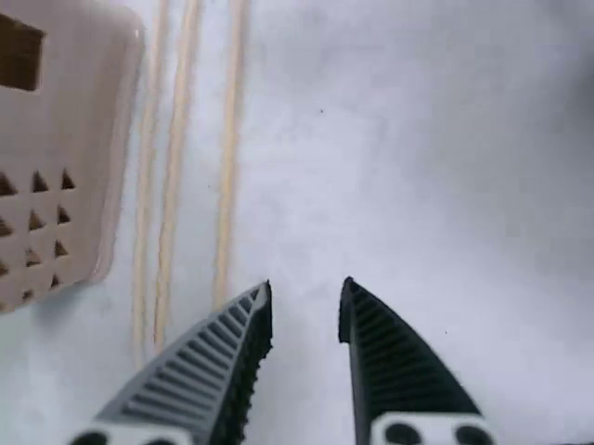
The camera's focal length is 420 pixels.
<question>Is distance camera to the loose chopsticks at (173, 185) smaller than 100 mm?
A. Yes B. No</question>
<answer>B. No</answer>
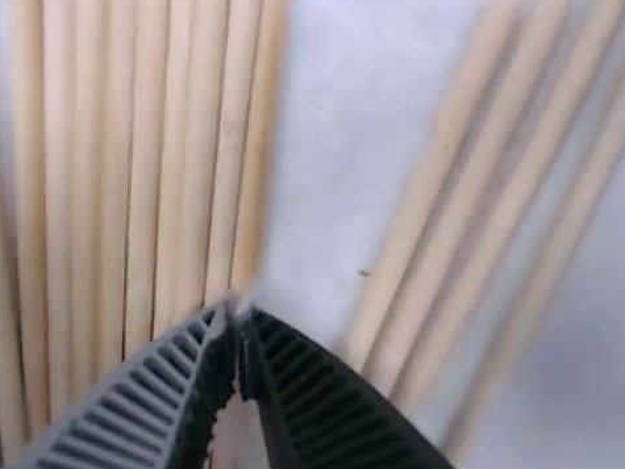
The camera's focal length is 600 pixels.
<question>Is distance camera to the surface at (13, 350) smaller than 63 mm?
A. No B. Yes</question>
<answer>A. No</answer>
